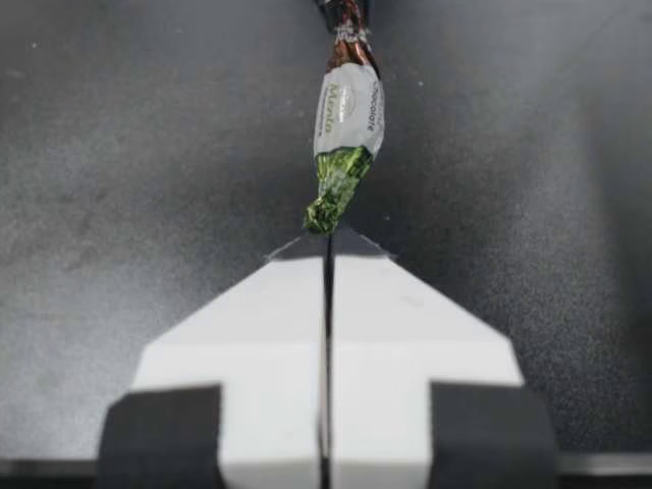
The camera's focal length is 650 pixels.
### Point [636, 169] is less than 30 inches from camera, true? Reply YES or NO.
YES

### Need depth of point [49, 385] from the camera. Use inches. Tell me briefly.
Approximately 15.1 inches.

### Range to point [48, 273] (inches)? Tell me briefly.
Roughly 16.4 inches from the viewpoint.

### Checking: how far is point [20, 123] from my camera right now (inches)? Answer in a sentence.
It's about 18.5 inches away.

